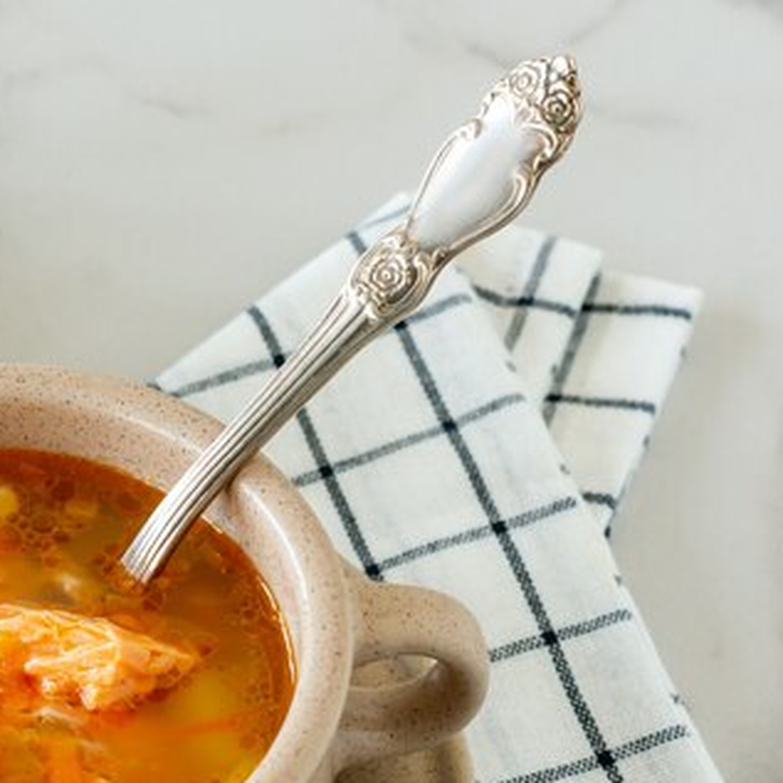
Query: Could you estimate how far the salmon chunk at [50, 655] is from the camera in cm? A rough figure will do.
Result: I'd say 62 centimetres.
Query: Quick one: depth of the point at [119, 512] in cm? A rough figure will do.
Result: It's about 65 centimetres away.
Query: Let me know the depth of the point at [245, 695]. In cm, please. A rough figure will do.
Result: It's roughly 62 centimetres from the lens.
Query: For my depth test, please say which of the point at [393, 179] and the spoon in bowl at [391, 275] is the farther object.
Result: The point at [393, 179] is farther.
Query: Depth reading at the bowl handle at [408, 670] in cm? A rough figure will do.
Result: Somewhere near 66 centimetres.
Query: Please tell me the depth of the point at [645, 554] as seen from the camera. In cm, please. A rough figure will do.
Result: 76 centimetres from the camera.
